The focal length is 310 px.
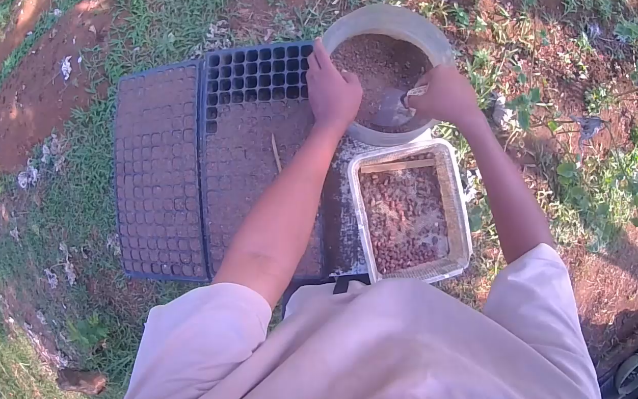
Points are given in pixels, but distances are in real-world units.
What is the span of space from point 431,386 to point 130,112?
0.830m

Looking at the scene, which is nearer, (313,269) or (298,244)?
(298,244)

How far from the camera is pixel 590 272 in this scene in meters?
1.326

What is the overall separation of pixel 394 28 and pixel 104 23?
175.9 cm

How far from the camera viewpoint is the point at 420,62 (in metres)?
0.589

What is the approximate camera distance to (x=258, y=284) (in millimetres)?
275

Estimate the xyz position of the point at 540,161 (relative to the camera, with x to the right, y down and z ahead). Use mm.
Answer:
(1051, -154, 1211)

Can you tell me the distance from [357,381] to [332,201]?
48.9cm

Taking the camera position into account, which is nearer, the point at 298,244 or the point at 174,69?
the point at 298,244

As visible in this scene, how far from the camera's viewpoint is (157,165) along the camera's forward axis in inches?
26.94

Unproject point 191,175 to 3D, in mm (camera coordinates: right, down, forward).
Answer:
(-293, -50, 678)

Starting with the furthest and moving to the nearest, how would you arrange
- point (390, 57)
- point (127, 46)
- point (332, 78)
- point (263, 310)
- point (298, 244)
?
point (127, 46) > point (390, 57) > point (332, 78) > point (298, 244) > point (263, 310)

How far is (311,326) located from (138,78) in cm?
72.8

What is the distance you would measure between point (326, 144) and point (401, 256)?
0.375 meters

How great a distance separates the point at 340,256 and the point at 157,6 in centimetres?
172.5

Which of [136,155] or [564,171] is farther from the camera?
[136,155]

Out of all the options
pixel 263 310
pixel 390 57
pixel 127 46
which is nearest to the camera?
pixel 263 310

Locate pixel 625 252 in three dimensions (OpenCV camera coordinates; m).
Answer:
(1.948, 0.427, 1.261)

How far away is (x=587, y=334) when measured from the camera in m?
1.302

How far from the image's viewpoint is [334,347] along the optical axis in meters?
0.279

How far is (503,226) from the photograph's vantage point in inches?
13.44

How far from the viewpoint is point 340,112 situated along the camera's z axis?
44.0 centimetres

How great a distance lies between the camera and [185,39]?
1387 millimetres
